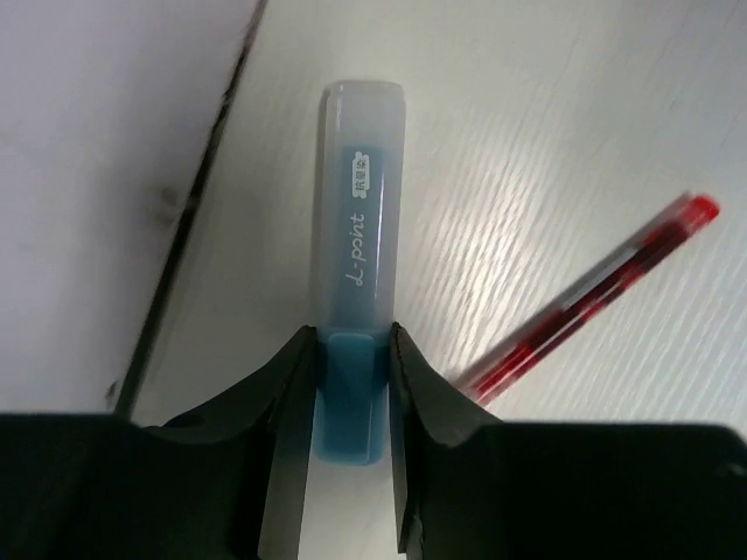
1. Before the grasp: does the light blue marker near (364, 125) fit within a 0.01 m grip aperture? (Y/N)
N.
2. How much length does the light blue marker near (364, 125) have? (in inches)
Approximately 4.4 in.
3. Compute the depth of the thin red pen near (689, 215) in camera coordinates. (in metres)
Approximately 0.148 m.
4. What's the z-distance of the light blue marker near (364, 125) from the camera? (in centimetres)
Approximately 13.1 cm.
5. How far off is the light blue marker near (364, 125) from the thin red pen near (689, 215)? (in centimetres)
Approximately 10.9 cm.
